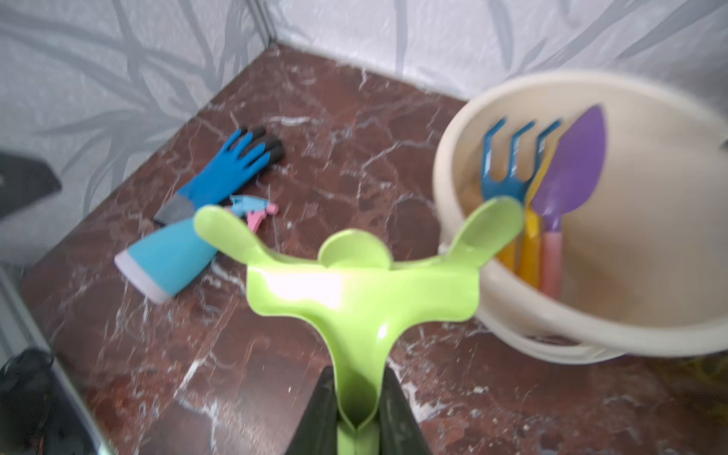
What's the depth to pixel (222, 243) in cm? A rough figure will do. Write numbers in words.
Answer:
seven centimetres
How far is it from pixel (474, 310) over to pixel (71, 108) in cm? A rough figure will do. Write numbers in words.
Answer:
seventy-two centimetres
Is pixel (474, 310) less than 4 centimetres out from the lens?
Answer:
no
